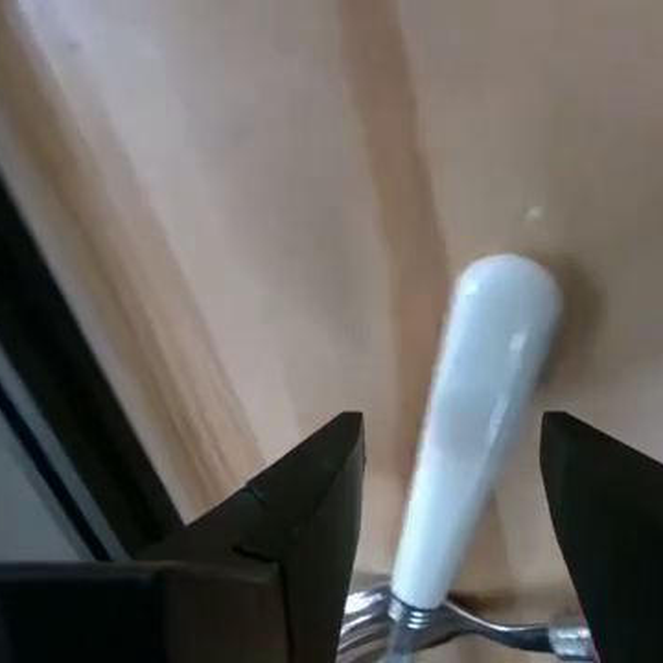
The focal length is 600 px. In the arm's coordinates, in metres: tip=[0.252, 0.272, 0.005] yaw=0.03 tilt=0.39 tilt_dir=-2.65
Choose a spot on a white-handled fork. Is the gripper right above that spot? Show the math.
White-handled fork: at (479, 415)
Where the gripper would land: (463, 434)
Error right in the image ≈ 0.003 m
Error up in the image ≈ 0.005 m
Image right, in the arm's axes = (cos(yaw), sin(yaw)) = (cos(0.03), sin(0.03)) = (1.000, 0.030)
Image up, in the arm's axes = (-sin(yaw), cos(yaw)) = (-0.030, 1.000)
Move = error right × image right + error up × image up = 0.003 × (1.000, 0.030) + 0.005 × (-0.030, 1.000) = (0.003, 0.005) m
Target = tip + move = (0.252, 0.272) + (0.003, 0.005) = (0.255, 0.277) m
Length of the move = √(0.003² + 0.005²) = 0.006 m
Lined up (within 0.02 m)? 0.006 < 0.02, so yes
